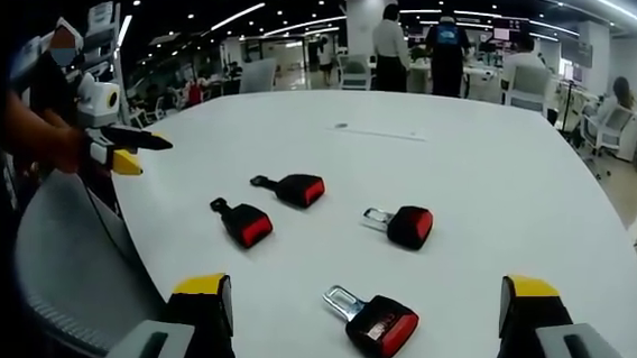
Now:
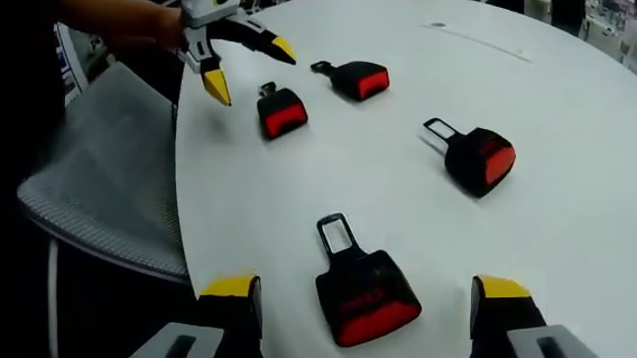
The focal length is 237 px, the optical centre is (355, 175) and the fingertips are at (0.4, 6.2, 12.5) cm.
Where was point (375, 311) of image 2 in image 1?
[394, 326]
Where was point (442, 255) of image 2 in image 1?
[411, 291]
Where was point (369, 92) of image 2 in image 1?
[312, 199]
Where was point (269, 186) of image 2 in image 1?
[266, 283]
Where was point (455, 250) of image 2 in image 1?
[417, 285]
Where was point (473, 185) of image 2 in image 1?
[412, 243]
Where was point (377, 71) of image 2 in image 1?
[315, 181]
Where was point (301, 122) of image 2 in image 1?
[269, 231]
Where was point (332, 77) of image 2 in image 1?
[277, 191]
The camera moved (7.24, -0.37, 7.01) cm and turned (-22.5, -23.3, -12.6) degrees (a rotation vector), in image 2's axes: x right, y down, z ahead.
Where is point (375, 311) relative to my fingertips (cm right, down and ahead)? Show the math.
In image 1: (394, 326)
Lens distortion: large, but it mostly cancels out here
With the camera's turn undone = (394, 326) rotated by (22.5, 23.3, 12.6) degrees = (465, 242)
Parallax in x = 465 - 375 = 90 px
Pixels from centre = 465 - 355 = 110 px
Depth = (focal length * move right - pixels from centre * move ahead) / parallax = (237 * 7.24 - 110 * 7.01) / 90 = (1715.88 - 771.1) / 90 = 944.78 / 90 = 10.5 cm
Right of the camera ~ 1.0 cm
Down from the camera ~ 6.8 cm
Offset = (right, down, depth) - fingertips = (1.0, 6.8, 10.5) - (0.4, 6.2, 12.5) = (0.6, 0.6, -2.0) cm
Between the fingers? yes
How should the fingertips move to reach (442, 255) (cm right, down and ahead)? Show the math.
In image 1: (411, 291)
Lens distortion: too large to triangulate
Depth by eye ~ 14.7 cm
Right of the camera ~ 5.9 cm
Down from the camera ~ 5.4 cm
Offset = (right, down, depth) - fingertips = (5.9, 5.4, 14.7) - (0.4, 6.2, 12.5) = (5.5, -0.8, 2.2) cm
Between the fingers? no
